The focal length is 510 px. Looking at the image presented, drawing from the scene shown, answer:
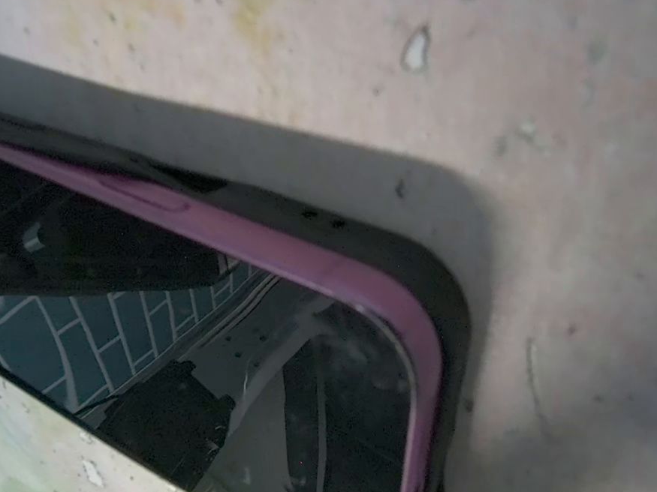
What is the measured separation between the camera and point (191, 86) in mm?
85

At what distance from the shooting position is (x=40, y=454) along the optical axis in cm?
19.3

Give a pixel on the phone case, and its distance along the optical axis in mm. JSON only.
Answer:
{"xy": [454, 304], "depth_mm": 70}

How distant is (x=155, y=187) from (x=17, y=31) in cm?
4.0

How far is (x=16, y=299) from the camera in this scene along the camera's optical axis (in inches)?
4.83

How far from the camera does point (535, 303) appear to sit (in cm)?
6.7

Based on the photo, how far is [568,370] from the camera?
0.221 ft

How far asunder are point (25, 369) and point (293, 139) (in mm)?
100

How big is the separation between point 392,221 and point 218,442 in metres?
0.058

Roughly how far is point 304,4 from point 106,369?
3.31 inches

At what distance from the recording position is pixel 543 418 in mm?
72

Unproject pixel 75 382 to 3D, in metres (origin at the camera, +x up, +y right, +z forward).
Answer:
(-0.031, -0.059, 0.124)

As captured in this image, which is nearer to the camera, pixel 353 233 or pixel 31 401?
pixel 353 233

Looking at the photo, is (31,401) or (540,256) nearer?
(540,256)

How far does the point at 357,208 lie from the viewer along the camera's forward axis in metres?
0.076

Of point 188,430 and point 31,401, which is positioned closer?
point 188,430

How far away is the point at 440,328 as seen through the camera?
0.068 meters

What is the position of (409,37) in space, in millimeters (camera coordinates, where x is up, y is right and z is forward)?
(23, 10, 63)
